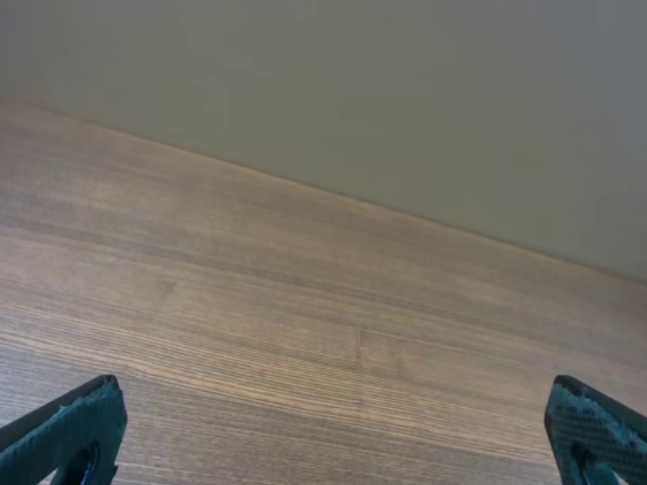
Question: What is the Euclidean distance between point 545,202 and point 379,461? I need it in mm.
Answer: It comes to 488 mm.

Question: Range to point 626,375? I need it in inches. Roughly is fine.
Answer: Around 18 in.

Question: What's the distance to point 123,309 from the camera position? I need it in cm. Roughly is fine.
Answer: Depth: 33 cm.

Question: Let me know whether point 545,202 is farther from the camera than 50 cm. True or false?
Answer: true

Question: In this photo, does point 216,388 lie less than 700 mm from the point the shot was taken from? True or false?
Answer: true

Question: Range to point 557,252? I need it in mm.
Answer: 667 mm from the camera.

